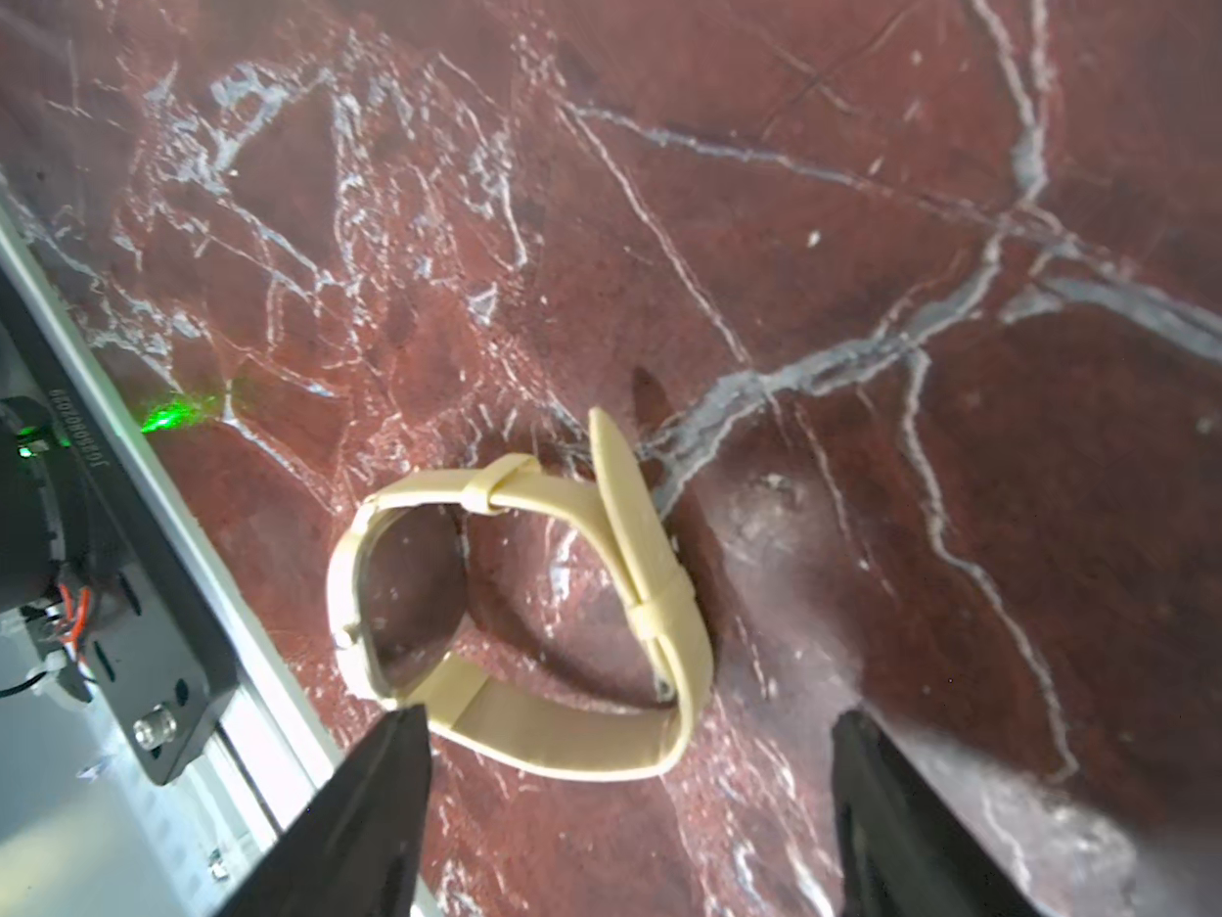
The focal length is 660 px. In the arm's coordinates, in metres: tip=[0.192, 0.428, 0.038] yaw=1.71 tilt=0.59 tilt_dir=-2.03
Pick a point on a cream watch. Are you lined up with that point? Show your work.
Cream watch: pixel (645, 562)
Where the gripper would land: (665, 689)
Error right in the image ≈ -0.003 m
Error up in the image ≈ 0.020 m
Image right, in the arm's axes = (cos(yaw), sin(yaw)) = (cos(1.71), sin(1.71)) = (-0.139, 0.990)
Image up, in the arm's axes = (-sin(yaw), cos(yaw)) = (-0.990, -0.139)
Move = error right * image right + error up * image up = -0.003 * (-0.139, 0.990) + 0.020 * (-0.990, -0.139) = (-0.019, -0.006) m
New position = tip + move = (0.192, 0.428) + (-0.019, -0.006) = (0.173, 0.422) m
Distance to move = sqrt((-0.019)^2 + (-0.006)^2) = 0.01992 m
Lined up (within 0.02 m)? 0.01992 < 0.02, so yes
